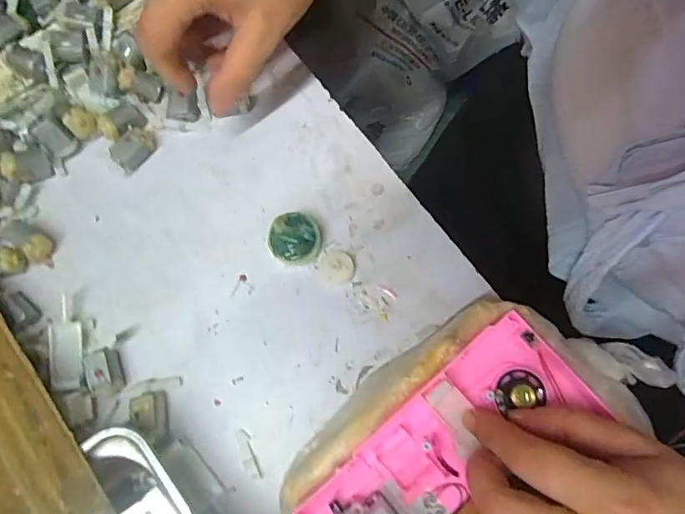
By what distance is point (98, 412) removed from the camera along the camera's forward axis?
290 millimetres

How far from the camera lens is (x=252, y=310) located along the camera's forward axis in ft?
1.010

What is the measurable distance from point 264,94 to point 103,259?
6.34 inches

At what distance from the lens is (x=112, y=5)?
1.106ft

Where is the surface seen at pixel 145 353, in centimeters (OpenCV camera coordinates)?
(-12.6, 6.2, 30.1)

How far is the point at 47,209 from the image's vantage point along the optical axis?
0.325 meters

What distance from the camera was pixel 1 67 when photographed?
0.331 metres

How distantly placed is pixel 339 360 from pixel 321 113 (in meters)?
0.174

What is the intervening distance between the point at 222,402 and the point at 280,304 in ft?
0.232

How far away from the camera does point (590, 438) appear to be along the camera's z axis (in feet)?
0.750

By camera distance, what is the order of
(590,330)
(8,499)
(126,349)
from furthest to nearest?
(590,330) → (126,349) → (8,499)

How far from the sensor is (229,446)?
0.949ft

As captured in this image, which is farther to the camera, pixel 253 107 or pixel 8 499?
pixel 253 107

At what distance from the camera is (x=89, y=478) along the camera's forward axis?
0.786 feet

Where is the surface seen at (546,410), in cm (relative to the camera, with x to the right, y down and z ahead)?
(10.5, 8.0, 24.4)

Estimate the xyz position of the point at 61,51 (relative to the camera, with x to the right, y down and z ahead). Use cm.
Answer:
(-19.0, -13.9, 31.9)

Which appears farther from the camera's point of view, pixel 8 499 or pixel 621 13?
pixel 8 499

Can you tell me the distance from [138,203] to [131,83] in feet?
0.267

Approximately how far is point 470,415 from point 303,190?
0.179 m

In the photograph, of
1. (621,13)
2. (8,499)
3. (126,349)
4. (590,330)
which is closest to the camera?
(621,13)

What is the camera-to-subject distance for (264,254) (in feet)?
1.042

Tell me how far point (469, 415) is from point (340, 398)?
8.2 centimetres
